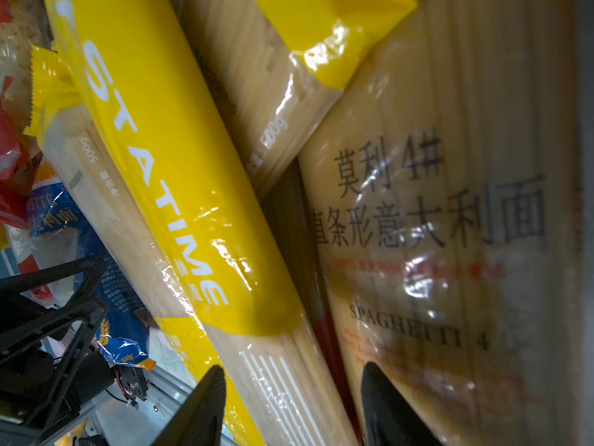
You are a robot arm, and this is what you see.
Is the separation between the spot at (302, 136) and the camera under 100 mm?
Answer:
Yes
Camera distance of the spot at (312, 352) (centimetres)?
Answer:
Roughly 10.1 cm
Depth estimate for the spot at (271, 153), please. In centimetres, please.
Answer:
Roughly 9.1 cm
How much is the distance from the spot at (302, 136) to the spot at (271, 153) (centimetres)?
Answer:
Roughly 1.3 cm
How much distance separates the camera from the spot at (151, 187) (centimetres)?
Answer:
Roughly 9.1 cm
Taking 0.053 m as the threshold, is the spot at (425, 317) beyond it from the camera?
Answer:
Yes
